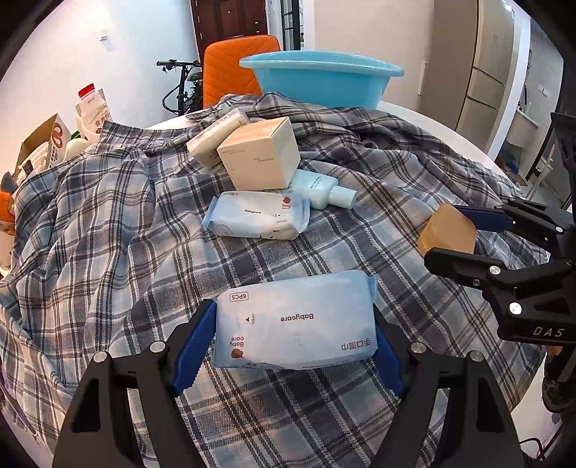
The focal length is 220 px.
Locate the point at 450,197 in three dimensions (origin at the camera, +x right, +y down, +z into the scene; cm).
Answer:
(20.8, -5.8, 22.2)

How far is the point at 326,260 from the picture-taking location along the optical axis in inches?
7.15

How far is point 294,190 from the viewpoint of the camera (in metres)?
0.213

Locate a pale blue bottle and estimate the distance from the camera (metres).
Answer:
[324,191], 0.204 metres

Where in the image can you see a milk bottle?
(93, 108)

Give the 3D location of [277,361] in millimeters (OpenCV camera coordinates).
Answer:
(-5, 53, 89)

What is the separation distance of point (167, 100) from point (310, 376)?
1856mm

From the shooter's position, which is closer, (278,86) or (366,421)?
(366,421)

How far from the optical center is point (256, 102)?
0.264 metres

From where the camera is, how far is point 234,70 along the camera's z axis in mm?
769

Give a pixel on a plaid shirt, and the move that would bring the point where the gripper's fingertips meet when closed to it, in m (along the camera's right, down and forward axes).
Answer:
[107,234], offset (-0.192, -0.045, 0.048)

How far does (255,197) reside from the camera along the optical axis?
0.204 meters

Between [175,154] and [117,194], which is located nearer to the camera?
[117,194]

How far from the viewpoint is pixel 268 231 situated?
18.5 cm

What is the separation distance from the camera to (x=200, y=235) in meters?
0.194

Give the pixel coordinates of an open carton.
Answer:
[37,141]

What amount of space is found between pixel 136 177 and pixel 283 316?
0.253 metres

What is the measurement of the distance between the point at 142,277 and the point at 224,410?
14.1 cm

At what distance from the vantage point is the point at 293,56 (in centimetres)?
38.8

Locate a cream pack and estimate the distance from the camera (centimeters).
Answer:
(216, 136), 21.8 centimeters

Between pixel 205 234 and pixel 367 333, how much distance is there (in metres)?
0.168

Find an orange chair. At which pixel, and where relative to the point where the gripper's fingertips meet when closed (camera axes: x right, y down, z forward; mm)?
(233,68), offset (-249, -841, 632)

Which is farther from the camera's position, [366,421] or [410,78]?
[410,78]
